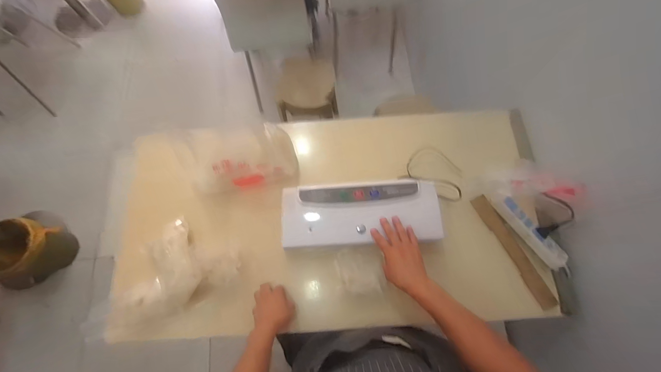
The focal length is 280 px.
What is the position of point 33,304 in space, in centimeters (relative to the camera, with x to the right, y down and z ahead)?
(-144.3, 57.4, 137.7)

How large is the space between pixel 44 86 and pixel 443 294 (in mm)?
2409

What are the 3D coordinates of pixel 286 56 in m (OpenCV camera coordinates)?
(-0.200, -0.590, 1.297)

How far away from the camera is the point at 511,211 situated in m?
0.675

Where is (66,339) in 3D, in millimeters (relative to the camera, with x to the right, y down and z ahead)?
(-1242, 724, 1336)

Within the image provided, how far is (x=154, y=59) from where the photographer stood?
201.5 cm

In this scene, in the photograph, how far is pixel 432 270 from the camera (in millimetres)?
712

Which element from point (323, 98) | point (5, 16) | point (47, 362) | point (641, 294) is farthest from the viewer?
point (5, 16)

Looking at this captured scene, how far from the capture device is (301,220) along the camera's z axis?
2.195ft

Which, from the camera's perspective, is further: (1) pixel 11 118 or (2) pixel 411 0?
(1) pixel 11 118

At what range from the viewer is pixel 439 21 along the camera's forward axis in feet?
4.855

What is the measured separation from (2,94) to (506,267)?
2.634 metres

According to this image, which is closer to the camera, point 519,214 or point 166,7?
point 519,214

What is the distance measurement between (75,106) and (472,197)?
7.740 feet

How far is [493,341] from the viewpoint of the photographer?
45.0 centimetres

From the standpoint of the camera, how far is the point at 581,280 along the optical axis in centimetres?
62.7

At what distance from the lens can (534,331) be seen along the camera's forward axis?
0.705 m

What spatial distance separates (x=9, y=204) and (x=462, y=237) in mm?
2393

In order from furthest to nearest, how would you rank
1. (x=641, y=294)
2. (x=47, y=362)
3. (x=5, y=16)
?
(x=5, y=16) → (x=47, y=362) → (x=641, y=294)

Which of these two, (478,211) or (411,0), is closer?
(478,211)

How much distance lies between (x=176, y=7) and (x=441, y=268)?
2280 millimetres

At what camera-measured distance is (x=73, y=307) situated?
1374mm

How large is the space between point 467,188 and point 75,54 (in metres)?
2.404
